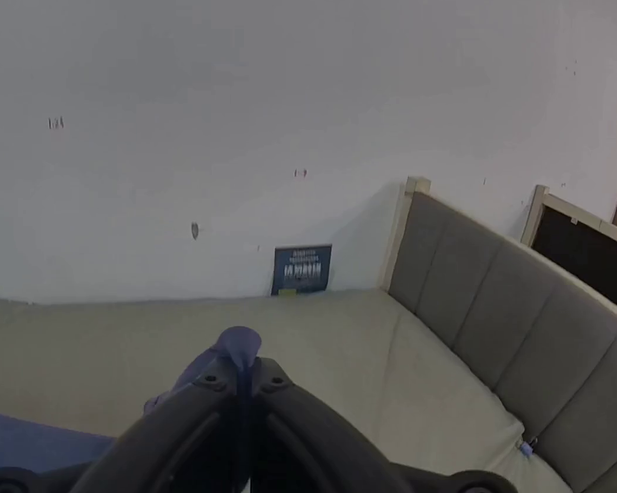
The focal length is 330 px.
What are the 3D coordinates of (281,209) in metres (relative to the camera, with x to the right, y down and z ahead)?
(-0.070, -0.097, 0.870)

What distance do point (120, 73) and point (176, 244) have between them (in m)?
0.440

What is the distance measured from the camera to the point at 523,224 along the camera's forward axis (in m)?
1.389

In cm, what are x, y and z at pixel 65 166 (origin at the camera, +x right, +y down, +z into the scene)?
(-54.6, -17.6, 60.3)

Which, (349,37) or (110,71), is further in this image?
(349,37)

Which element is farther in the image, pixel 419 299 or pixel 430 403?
pixel 419 299

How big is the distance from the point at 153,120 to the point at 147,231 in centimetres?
27.5

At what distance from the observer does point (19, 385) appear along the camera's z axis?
1.366 feet

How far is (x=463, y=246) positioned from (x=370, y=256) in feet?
1.272

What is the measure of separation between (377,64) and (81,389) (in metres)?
1.001

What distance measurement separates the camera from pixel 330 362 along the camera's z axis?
0.679 m

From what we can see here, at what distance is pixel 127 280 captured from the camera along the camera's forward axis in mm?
783

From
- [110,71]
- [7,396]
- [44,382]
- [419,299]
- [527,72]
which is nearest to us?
[7,396]

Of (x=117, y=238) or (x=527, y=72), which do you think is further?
(x=527, y=72)

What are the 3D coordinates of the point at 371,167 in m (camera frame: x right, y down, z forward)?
(0.181, -0.219, 0.920)

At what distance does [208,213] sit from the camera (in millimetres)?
796

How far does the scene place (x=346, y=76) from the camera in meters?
0.776

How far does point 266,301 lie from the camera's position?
872 millimetres

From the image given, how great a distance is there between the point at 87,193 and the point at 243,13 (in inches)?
21.94

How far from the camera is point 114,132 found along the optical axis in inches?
24.48

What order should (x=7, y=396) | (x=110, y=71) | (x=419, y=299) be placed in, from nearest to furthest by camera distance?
(x=7, y=396) → (x=110, y=71) → (x=419, y=299)

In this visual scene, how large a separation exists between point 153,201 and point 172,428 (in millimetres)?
755

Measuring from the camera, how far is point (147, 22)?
0.544m
